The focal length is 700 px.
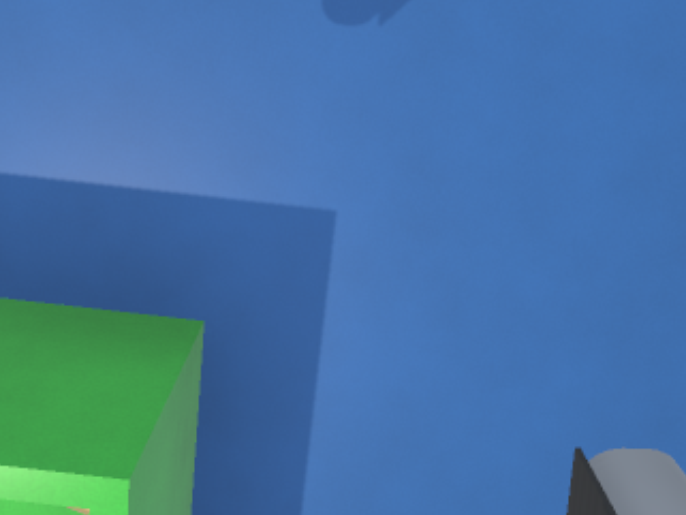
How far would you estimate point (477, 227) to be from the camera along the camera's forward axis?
0.20 m

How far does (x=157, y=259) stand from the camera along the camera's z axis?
19.8 cm

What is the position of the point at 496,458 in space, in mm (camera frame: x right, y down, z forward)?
(46, 60, 218)

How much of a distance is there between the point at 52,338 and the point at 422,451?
111 mm

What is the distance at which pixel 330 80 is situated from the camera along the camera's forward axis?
182 millimetres

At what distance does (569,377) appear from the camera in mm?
209

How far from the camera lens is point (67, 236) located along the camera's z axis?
19.6cm

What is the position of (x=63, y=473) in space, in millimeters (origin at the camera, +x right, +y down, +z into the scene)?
(-53, 41, 135)

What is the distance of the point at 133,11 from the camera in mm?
176

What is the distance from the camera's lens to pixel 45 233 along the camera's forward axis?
0.643 ft

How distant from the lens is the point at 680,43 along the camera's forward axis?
17.8cm
